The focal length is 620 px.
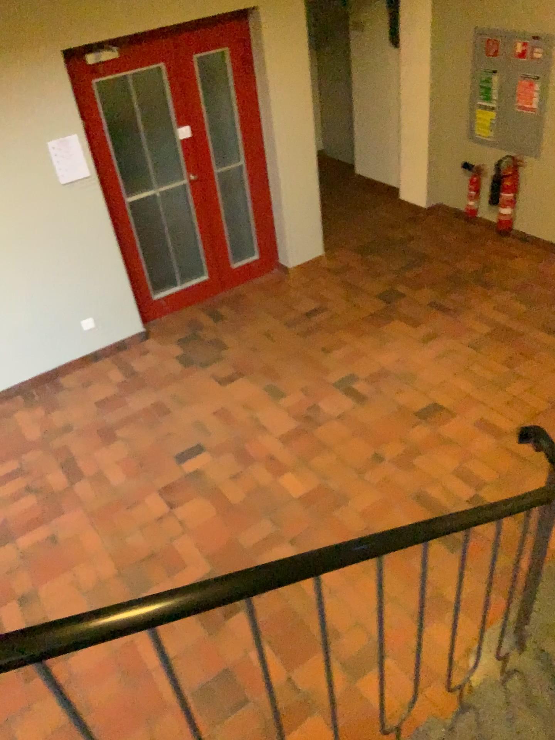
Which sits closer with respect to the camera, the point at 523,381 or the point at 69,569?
the point at 69,569

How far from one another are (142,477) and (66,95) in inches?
99.3

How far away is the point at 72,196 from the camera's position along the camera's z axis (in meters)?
4.34

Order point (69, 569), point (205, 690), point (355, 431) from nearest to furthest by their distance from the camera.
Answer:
point (205, 690) → point (69, 569) → point (355, 431)

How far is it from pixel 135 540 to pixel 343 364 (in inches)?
77.5

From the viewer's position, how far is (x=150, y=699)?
2752 mm

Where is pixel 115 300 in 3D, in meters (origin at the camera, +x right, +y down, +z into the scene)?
(-1.28, -0.49, 4.94)

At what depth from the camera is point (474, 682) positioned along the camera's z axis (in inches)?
89.1

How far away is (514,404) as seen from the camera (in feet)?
13.2

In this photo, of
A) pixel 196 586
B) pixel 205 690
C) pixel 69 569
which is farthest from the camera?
pixel 69 569

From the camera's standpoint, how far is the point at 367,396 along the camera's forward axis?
4.27m

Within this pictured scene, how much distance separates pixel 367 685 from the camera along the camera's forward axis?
8.70ft

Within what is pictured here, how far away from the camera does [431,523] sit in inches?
54.1

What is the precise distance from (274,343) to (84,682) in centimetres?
278

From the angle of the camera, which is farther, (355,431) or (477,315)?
(477,315)

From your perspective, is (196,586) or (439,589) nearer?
(196,586)

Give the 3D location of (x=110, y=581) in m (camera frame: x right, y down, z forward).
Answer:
(-0.89, 1.17, 3.30)

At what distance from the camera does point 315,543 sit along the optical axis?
3.38 metres

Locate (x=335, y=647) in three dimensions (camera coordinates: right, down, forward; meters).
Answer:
(0.27, 1.32, 2.86)

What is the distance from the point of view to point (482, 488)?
350 cm

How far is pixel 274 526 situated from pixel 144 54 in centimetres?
338

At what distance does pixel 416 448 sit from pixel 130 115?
3195 mm

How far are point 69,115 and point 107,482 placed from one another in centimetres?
241
